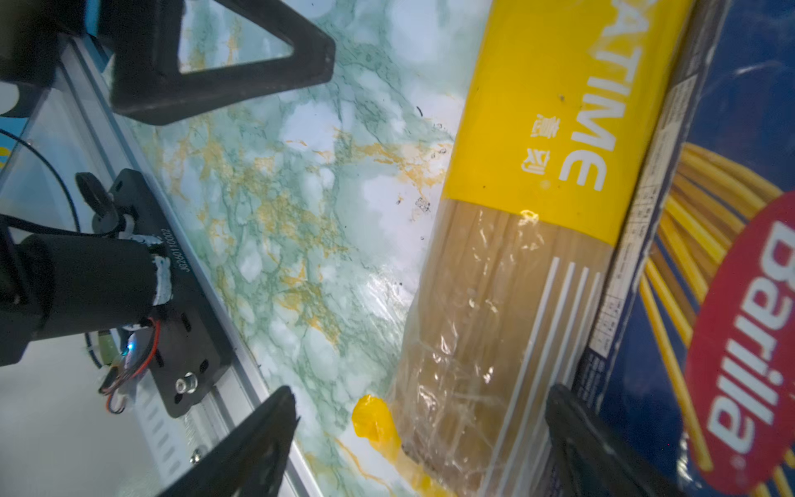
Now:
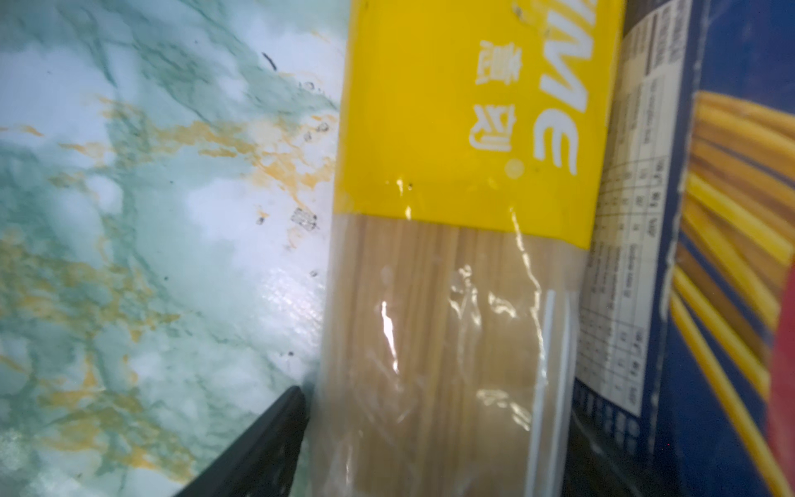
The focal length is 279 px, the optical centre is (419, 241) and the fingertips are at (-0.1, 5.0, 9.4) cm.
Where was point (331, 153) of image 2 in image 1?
[444, 166]
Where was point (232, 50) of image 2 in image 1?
[401, 104]
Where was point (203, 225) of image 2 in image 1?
[369, 200]
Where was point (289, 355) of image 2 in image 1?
[399, 285]
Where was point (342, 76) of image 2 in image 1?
[458, 123]
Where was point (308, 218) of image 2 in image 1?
[425, 204]
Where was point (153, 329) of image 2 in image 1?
[334, 253]
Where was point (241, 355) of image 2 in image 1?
[374, 277]
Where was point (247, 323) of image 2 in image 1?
[381, 260]
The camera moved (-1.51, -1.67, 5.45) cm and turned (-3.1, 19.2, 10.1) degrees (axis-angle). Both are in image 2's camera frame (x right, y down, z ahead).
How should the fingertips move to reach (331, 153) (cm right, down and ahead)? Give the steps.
In image 1: (444, 166)
Lens distortion: small
Without the rotation = (444, 166) rotated by (3.1, -19.2, -10.1) degrees = (333, 152)
Shift in x = 333 - 331 = 2 px, too small to triangulate
Depth by eye ≈ 9.7 cm
Right of the camera ≈ -3.1 cm
Down from the camera ≈ -2.9 cm
From the fingertips = (right, down, depth) - fingertips = (-3.1, -2.9, 9.7) - (-0.1, 5.0, 9.4) = (-3.0, -7.9, 0.3) cm
Is that point where the fingertips would close? no
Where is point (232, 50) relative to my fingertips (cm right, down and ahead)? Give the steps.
In image 1: (401, 104)
Lens distortion: small, but non-square pixels can throw off triangulation
Depth by eye ≈ 9.6 cm
Right of the camera ≈ -6.5 cm
Down from the camera ≈ -6.2 cm
From the fingertips = (right, down, depth) - fingertips = (-6.5, -6.2, 9.6) - (-0.1, 5.0, 9.4) = (-6.4, -11.2, 0.2) cm
Is that point where the fingertips would close? no
